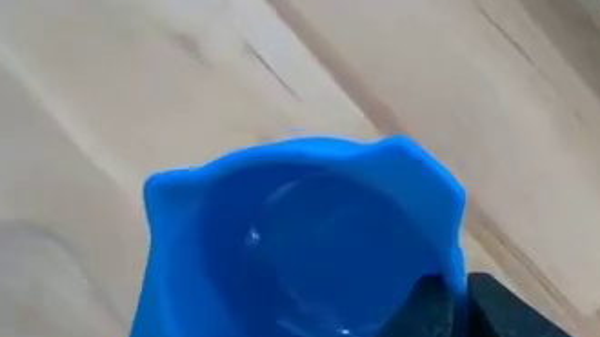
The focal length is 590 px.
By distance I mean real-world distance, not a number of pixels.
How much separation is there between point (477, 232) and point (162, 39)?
0.14m

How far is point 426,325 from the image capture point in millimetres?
79

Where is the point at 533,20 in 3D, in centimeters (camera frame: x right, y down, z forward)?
(8.7, -5.5, 21.1)

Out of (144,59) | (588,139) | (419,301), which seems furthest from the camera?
(144,59)

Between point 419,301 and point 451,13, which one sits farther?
point 451,13

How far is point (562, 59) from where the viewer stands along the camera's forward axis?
0.21m

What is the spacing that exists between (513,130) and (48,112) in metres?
0.17

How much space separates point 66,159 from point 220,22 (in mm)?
78

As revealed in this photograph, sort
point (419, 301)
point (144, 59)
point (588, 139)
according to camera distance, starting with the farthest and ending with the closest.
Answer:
point (144, 59) → point (588, 139) → point (419, 301)

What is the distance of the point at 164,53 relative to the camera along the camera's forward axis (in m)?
0.23

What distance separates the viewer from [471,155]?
0.22 meters

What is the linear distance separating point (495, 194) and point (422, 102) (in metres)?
0.04

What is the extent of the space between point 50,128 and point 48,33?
0.114 ft

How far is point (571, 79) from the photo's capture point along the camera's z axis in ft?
0.69

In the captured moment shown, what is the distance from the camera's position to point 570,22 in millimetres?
209

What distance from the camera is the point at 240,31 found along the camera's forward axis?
0.23 m

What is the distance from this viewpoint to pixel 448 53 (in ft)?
0.71

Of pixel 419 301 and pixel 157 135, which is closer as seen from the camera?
pixel 419 301

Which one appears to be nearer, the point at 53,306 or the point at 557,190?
the point at 557,190

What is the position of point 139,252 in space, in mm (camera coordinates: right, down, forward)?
(-60, 32, 239)

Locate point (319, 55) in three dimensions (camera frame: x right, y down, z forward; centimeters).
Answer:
(0.8, -4.2, 22.4)

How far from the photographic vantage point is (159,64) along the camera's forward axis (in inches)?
9.17
